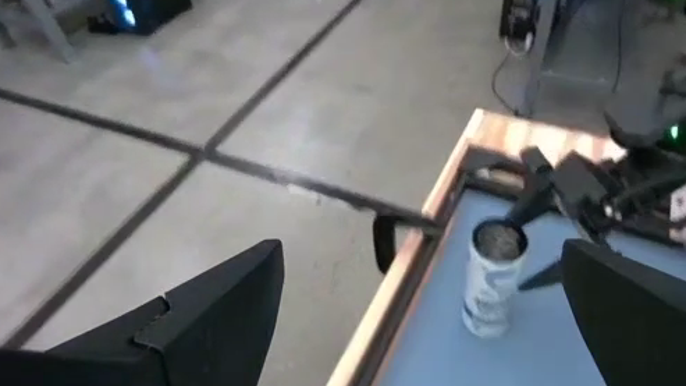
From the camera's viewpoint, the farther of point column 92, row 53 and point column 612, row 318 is point column 92, row 53.
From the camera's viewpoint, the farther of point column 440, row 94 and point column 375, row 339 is point column 440, row 94.
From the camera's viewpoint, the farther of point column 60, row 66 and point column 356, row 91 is point column 60, row 66.
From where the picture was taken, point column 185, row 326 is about 7 cm away.
